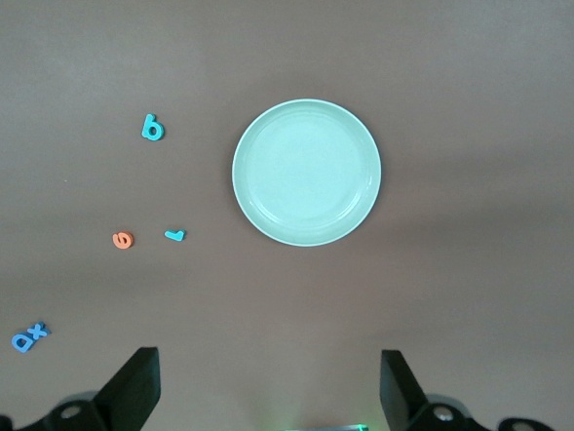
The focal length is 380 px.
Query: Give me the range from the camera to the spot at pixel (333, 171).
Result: 52.3 cm.
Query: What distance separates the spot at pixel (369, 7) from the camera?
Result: 46.4 cm.
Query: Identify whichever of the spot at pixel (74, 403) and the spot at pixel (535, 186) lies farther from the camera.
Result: The spot at pixel (535, 186).
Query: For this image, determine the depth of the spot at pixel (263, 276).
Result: 57.4 cm.
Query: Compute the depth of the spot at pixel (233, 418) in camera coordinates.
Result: 65.5 cm.
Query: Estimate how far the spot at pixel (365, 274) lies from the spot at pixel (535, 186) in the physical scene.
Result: 27.2 cm.
